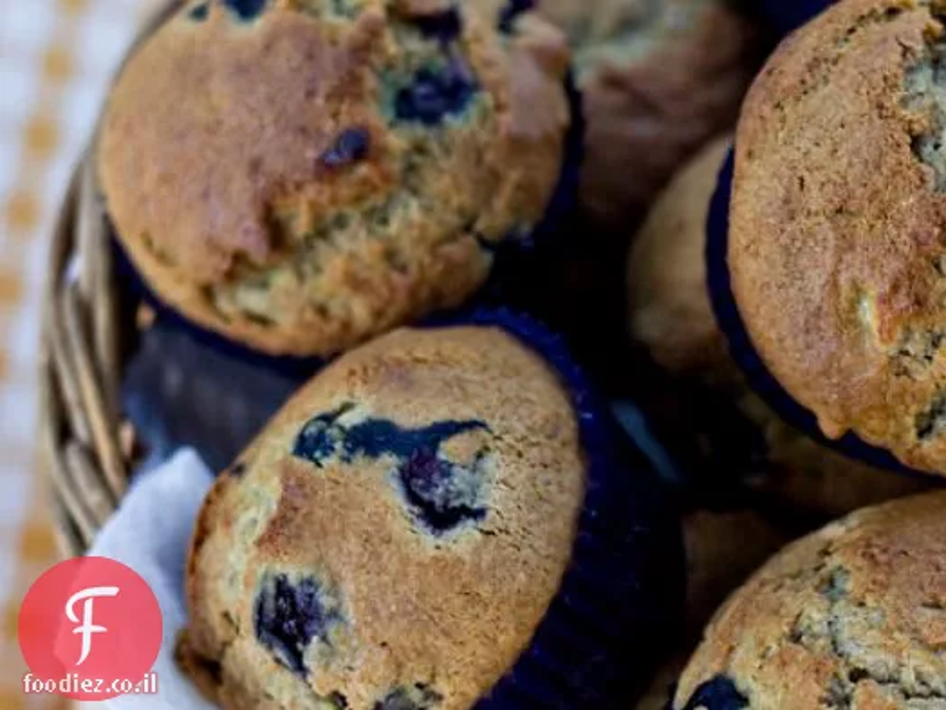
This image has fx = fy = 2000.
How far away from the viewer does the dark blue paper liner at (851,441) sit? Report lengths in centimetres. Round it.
The depth is 27cm.

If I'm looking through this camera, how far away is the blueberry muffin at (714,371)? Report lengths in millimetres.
308mm, roughly.

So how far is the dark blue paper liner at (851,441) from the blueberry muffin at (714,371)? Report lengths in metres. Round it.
That's roughly 0.04m.

